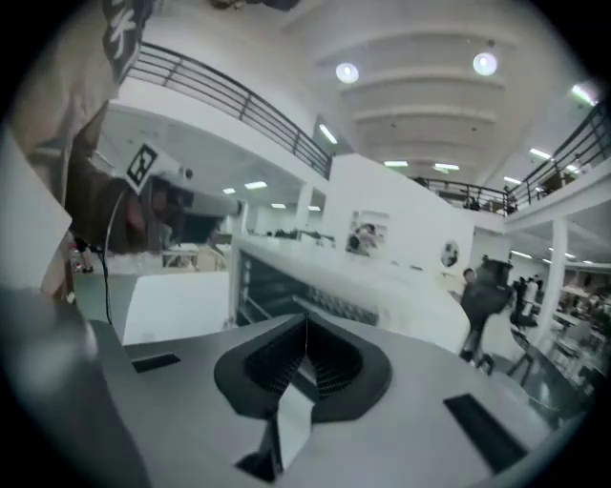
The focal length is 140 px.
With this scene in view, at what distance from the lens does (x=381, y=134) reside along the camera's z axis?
4890mm

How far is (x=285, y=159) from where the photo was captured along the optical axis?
9.491 ft

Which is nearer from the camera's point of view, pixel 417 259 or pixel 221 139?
pixel 221 139

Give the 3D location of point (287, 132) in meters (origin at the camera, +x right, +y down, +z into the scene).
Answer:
(-0.447, -2.612, 2.912)

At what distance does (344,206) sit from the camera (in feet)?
12.40

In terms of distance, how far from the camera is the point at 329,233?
3943mm

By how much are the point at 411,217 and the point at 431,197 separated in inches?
28.54

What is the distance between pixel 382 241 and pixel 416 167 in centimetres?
596.3

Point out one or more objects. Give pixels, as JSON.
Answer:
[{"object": "toaster oven", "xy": [285, 279]}]

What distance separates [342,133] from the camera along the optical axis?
4.31 metres

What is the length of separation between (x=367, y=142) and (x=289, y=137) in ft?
15.33

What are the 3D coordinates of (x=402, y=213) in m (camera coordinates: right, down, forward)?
(2.301, -0.715, 3.048)

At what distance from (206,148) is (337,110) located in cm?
430.0

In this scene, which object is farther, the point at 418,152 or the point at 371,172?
the point at 418,152

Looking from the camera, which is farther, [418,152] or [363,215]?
[418,152]

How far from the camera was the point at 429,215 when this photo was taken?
107.72 inches

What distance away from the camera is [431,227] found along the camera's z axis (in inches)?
106.66

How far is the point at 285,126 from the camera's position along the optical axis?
280.4cm
